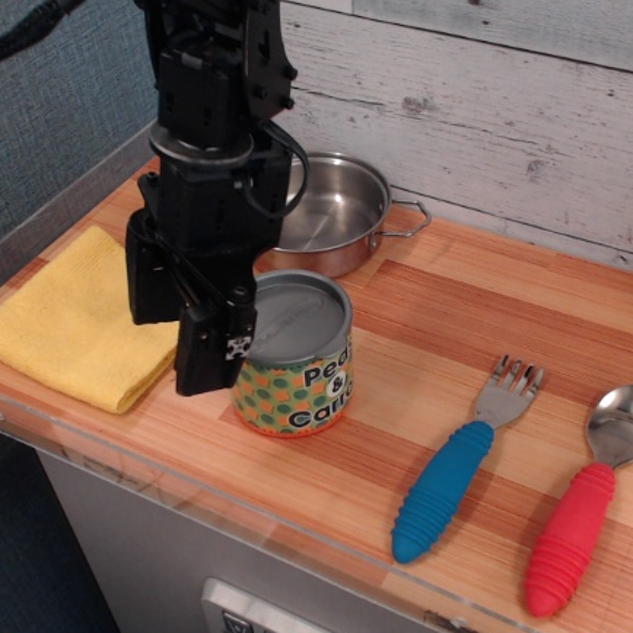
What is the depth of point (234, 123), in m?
0.34
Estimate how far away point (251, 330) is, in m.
0.37
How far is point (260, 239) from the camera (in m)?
0.38
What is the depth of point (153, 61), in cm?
33.1
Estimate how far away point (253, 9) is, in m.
0.30
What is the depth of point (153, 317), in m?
0.42
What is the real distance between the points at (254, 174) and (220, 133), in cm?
2.7
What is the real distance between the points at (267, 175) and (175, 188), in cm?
3.7
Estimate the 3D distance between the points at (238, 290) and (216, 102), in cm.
7.1
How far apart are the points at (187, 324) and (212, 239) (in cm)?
3.6
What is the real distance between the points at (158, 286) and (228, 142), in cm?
10.2
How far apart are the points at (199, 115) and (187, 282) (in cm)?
7.6
